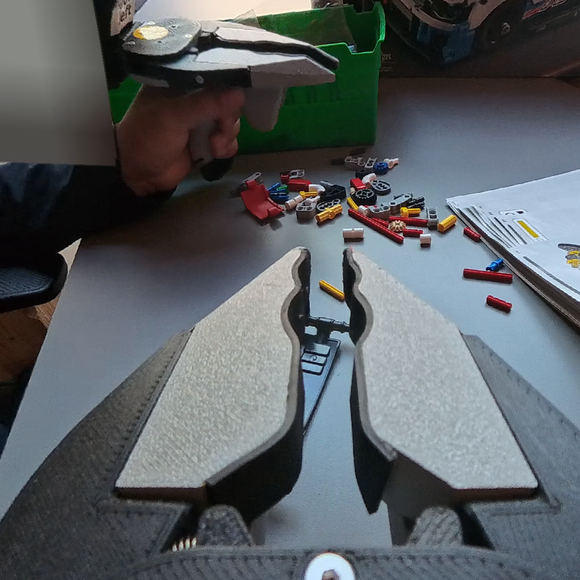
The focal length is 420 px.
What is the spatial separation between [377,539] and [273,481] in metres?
0.126

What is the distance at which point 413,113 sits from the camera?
50.3 centimetres

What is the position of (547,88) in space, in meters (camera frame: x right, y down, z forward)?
(0.328, -0.254, 0.503)

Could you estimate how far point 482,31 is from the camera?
534mm

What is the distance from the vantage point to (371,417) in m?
0.074

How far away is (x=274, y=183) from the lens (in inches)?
16.67

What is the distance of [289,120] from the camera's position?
44.9 centimetres

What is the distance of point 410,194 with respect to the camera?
352mm

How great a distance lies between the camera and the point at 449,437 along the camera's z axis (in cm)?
6.9

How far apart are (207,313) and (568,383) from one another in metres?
0.220

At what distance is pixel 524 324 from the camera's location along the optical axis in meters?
0.237

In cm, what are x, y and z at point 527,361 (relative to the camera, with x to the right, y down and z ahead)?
(13.1, 3.9, 21.8)

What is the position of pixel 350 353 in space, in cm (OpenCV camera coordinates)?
(3.7, 3.7, 24.3)

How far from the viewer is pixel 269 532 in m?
0.179
